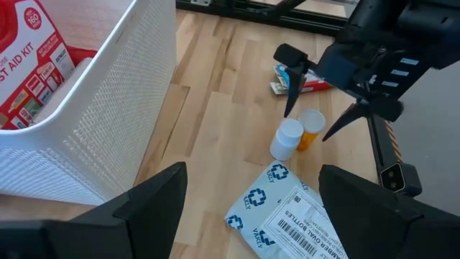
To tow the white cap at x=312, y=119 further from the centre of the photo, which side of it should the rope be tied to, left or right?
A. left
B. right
B. right

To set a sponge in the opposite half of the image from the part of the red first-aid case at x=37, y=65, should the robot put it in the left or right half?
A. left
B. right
B. right

